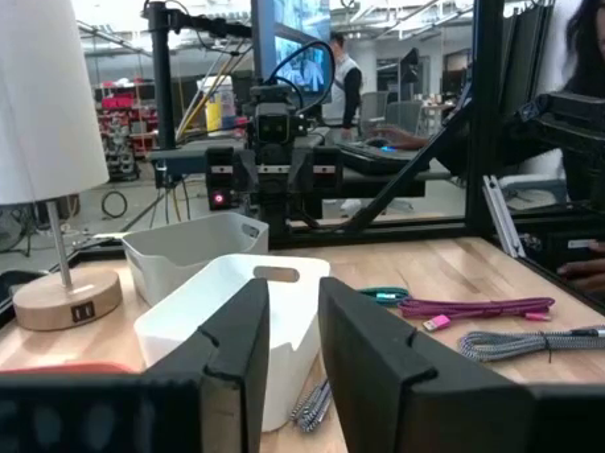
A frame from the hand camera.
Vertical misalignment, gripper frame, to the white bin at pixel (292, 314): how much and which way (cm)? Tell me briefly.
19 cm down.
The white bin at pixel (292, 314) — depth (cm)? Tell me briefly.
Looks like 44 cm.
